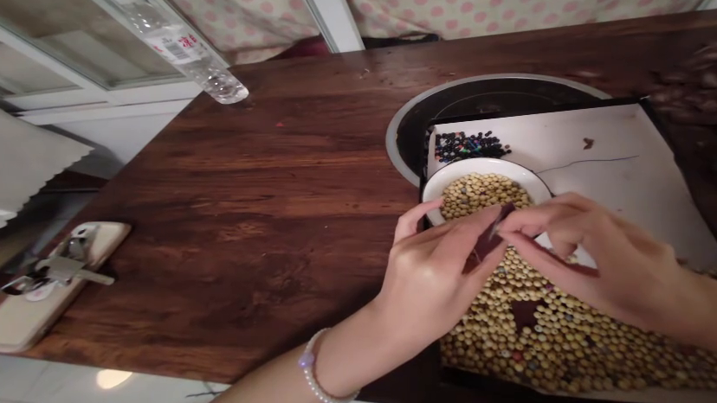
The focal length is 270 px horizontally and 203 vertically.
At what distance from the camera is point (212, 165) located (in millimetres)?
445

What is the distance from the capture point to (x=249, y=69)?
0.666 m

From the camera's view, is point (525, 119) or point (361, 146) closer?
point (525, 119)

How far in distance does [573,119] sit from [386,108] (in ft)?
0.854

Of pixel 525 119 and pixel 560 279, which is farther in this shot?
pixel 525 119

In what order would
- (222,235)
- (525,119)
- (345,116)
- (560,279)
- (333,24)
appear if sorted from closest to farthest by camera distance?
1. (560,279)
2. (525,119)
3. (222,235)
4. (345,116)
5. (333,24)

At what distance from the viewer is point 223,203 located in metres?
0.396

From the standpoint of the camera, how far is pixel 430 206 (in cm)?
20.1

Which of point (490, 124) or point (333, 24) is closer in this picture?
point (490, 124)

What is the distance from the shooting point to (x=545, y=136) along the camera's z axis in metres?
0.278

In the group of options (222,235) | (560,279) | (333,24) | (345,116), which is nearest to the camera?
(560,279)

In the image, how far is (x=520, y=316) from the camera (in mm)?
211

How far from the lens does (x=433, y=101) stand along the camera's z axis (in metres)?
0.379

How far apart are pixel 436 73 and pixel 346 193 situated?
0.328 metres

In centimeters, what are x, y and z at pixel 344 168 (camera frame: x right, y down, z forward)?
(-1.6, -5.8, 36.2)

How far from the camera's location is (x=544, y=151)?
27.1cm

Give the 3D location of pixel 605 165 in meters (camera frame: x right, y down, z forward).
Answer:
(0.260, -0.047, 0.242)

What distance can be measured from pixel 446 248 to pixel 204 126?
1.712 ft

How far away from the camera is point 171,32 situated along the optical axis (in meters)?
0.406

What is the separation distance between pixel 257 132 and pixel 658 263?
496mm

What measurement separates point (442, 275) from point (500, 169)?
16.1cm

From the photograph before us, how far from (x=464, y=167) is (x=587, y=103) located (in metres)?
0.224

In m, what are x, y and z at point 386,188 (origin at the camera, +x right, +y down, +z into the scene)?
(0.034, -0.022, 0.328)
